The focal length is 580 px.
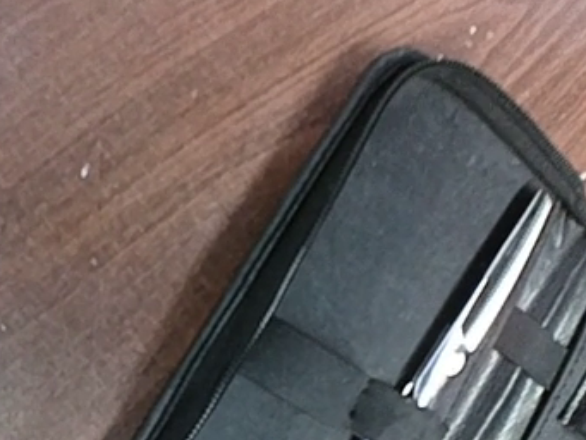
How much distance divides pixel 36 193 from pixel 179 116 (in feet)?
0.168

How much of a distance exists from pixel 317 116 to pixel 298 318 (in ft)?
0.223

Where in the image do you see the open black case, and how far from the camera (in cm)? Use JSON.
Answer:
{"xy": [387, 231], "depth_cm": 18.1}

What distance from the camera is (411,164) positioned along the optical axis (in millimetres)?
184

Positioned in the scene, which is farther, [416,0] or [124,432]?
[416,0]

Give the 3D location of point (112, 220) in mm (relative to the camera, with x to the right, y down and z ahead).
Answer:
(-56, 0, 173)

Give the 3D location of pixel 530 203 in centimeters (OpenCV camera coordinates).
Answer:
(8.5, -0.7, 19.7)

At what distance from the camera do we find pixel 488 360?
189 mm

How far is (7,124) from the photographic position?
0.553 feet

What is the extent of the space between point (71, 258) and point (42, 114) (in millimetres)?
48

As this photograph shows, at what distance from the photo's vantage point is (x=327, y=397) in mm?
171

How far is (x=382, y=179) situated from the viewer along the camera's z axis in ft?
0.592

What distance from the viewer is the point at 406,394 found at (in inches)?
6.99

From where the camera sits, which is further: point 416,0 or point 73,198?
point 416,0

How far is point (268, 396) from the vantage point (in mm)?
167

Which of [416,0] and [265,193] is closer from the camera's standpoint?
[265,193]

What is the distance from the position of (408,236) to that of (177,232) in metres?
0.073

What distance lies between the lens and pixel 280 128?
189 mm
